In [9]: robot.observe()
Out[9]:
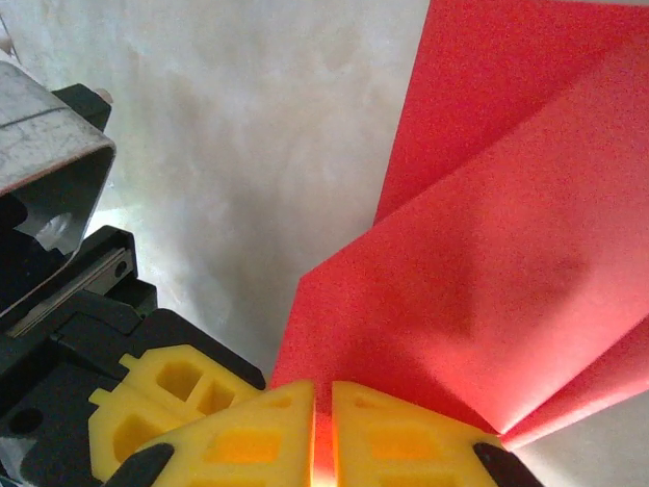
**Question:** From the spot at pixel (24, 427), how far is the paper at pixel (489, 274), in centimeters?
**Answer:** around 10.5 cm

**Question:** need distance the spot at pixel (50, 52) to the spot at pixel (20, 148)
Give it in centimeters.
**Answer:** around 23.2 cm

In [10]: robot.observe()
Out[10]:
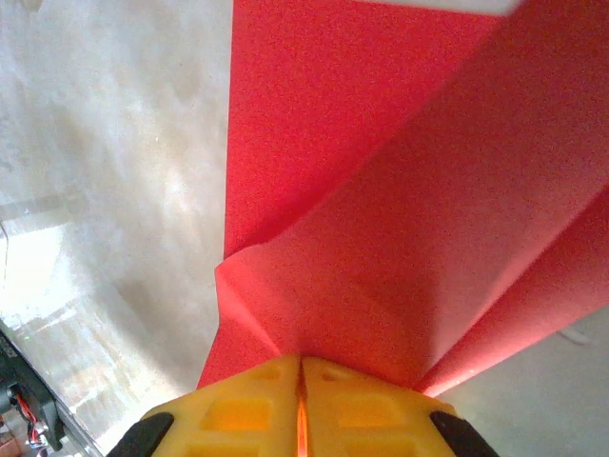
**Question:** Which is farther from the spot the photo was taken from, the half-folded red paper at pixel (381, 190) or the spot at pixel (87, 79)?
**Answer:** the spot at pixel (87, 79)

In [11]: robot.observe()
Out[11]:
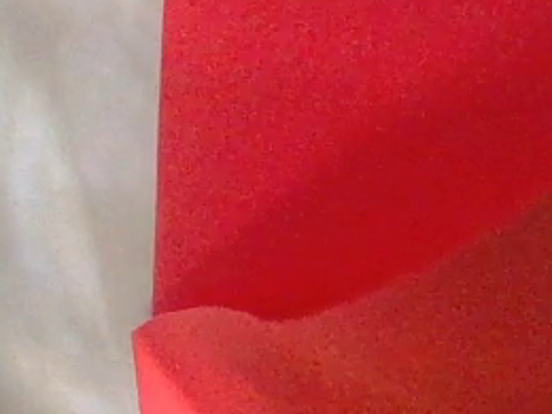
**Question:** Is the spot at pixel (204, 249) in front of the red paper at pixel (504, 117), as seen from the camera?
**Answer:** no

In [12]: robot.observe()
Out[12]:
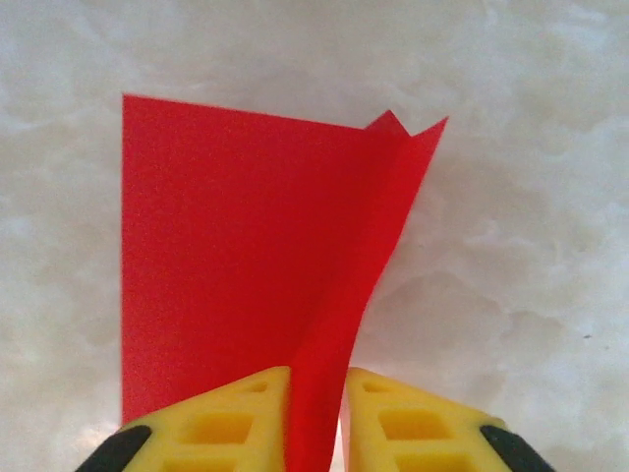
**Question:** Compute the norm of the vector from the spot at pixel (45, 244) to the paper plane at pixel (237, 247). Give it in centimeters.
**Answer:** around 6.0 cm

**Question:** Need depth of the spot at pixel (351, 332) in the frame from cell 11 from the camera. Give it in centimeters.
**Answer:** around 7.6 cm

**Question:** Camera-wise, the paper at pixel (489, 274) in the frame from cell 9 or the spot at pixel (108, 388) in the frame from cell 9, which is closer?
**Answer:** the paper at pixel (489, 274) in the frame from cell 9

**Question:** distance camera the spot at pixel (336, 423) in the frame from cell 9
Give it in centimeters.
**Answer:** around 7.3 cm

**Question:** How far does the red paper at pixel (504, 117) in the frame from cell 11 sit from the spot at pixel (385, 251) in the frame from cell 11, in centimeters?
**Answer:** around 1.7 cm

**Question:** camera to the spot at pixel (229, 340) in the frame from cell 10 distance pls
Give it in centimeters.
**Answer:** around 10.7 cm

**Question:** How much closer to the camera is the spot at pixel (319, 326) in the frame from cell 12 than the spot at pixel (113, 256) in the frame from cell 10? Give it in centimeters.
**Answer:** 2.2 cm

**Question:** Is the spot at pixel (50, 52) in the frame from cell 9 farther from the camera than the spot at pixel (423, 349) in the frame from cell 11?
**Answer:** yes

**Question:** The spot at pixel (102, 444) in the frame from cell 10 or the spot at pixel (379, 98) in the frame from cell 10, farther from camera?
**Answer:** the spot at pixel (102, 444) in the frame from cell 10

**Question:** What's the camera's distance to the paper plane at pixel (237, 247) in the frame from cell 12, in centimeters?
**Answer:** around 12.3 cm

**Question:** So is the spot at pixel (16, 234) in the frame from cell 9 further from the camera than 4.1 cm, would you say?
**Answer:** yes

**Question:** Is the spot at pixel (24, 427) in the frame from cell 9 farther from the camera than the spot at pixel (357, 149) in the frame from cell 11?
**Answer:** yes

